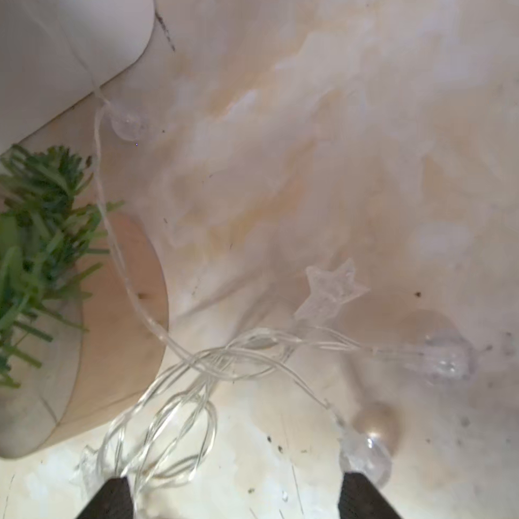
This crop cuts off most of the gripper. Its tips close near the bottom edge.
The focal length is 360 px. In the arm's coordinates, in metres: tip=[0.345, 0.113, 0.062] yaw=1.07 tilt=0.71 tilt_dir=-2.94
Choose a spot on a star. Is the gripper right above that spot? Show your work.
Star: at (336, 288)
Spot straight below the gripper: (300, 447)
Gap right in the picture ≈ 0.016 m
Gap up in the picture ≈ 0.059 m
Picture right, in the arm's axes = (cos(yaw), sin(yaw)) = (cos(1.07), sin(1.07)) = (0.480, 0.877)
Picture up, in the arm's axes = (-sin(yaw), cos(yaw)) = (-0.877, 0.480)
Move = gap right * picture right + gap up * picture up = 0.016 * (0.480, 0.877) + 0.059 * (-0.877, 0.480) = (-0.044, 0.042) m
Target = tip + move = (0.345, 0.113) + (-0.044, 0.042) = (0.301, 0.155) m
Length of the move = sqrt((-0.044)^2 + 0.042^2) = 0.061 m
Lined up (within 0.02 m)? 0.061 >= 0.02, so no
